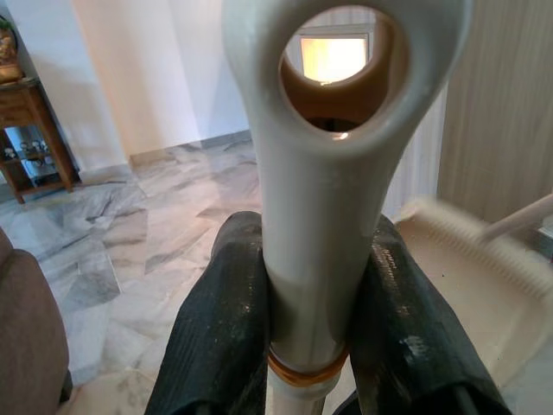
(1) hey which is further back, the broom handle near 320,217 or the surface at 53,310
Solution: The surface at 53,310 is the more distant one.
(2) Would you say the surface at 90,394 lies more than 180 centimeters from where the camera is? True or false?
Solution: false
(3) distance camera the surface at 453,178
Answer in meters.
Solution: It's roughly 0.977 meters from the lens.
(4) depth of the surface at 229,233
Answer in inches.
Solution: I'd say 3.1 inches.
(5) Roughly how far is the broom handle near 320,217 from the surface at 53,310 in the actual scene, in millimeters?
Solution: They're about 1036 millimeters apart.
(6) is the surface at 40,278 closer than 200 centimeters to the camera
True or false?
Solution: true
